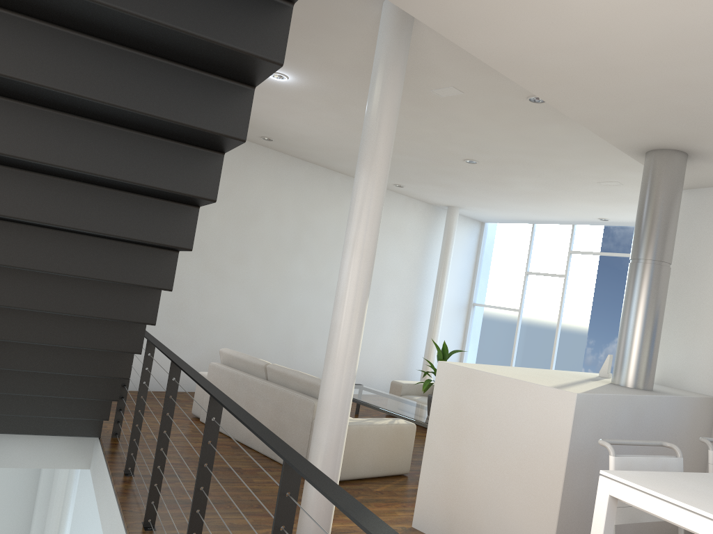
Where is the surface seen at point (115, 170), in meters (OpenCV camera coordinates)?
(-0.75, -0.35, 1.91)

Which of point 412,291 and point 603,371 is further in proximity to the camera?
point 412,291

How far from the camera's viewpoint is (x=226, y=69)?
173 cm

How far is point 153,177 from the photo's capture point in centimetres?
196

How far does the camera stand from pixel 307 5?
9.48ft

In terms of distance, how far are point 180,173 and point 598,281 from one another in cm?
621

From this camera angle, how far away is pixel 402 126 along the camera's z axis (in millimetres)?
4577

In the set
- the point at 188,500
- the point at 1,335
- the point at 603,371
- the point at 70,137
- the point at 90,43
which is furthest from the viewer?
the point at 603,371

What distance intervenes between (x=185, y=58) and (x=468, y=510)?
7.48ft

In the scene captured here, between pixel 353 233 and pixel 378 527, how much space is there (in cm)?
173

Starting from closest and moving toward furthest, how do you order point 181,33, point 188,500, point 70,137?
point 181,33
point 70,137
point 188,500

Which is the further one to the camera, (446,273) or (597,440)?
(446,273)

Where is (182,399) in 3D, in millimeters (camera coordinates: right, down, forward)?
(-1488, 998, 5287)

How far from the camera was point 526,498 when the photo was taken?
2678 millimetres

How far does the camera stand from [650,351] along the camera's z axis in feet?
11.2

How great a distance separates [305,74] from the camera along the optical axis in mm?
3798

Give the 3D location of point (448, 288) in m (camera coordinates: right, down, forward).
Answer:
(1.20, 0.08, 8.07)

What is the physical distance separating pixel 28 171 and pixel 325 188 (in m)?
4.62

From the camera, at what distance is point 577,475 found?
265 cm

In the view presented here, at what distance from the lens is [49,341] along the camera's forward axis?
8.97ft

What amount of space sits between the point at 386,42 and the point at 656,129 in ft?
5.02

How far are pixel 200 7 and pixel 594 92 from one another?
198cm
